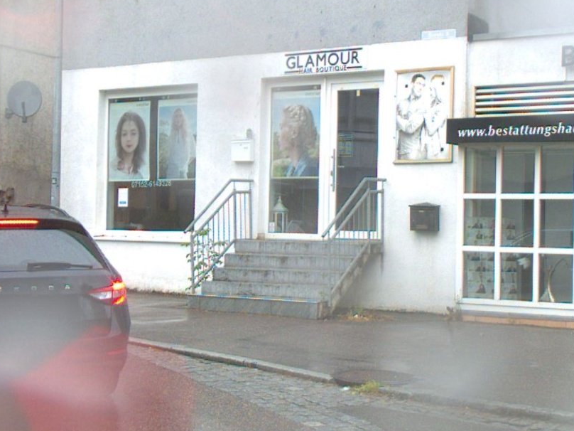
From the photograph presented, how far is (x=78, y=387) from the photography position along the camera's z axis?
8.09m

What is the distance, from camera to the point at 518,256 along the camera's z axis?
15747 mm

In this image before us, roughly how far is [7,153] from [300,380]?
13510 mm

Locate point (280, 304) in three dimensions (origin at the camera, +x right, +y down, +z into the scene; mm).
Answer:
(-96, 1126, 15350)

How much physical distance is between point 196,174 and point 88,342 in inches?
400

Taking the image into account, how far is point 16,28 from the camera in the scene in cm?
2256

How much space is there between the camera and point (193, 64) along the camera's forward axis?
18375mm

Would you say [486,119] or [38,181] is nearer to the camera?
[486,119]

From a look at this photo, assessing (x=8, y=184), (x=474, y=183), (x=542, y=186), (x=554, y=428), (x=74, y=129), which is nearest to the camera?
(x=554, y=428)

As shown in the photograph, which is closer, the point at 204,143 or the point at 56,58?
the point at 204,143

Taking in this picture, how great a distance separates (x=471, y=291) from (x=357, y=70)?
3.53 m

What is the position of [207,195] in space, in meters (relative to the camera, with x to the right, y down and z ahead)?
(-1.26, -0.29, 18.20)

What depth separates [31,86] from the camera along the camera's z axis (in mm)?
22125

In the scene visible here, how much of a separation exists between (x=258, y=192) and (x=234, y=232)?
74cm

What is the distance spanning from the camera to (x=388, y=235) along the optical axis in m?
16.4

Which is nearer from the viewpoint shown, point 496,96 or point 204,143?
point 496,96

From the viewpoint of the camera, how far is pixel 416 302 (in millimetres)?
16177

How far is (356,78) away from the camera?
16.9 meters

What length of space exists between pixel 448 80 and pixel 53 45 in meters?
10.5

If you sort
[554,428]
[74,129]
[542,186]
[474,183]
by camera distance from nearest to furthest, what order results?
[554,428]
[542,186]
[474,183]
[74,129]

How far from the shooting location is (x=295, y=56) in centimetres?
1733

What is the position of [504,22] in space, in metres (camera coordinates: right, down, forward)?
(3.18, -2.70, 16.99)

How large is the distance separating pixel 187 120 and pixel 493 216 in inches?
216
